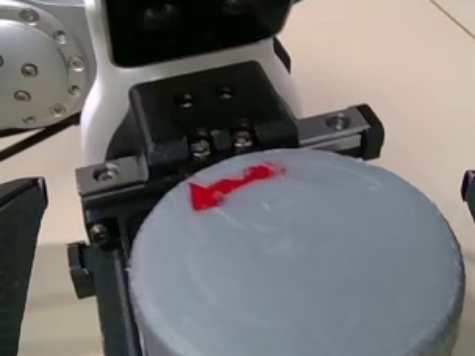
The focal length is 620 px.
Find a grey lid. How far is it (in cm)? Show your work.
Pixel: (297, 305)
Endpoints: (132, 291), (463, 291)
Apparent span = 463 - 132 = 331 px
Physical span ≈ 4.4 cm
Distance from the camera = focal length × physical span / apparent span = 620 × 4.4 / 331 = 8.2 cm
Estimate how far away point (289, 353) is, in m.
0.07
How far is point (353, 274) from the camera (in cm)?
7.9
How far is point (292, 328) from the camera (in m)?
0.07
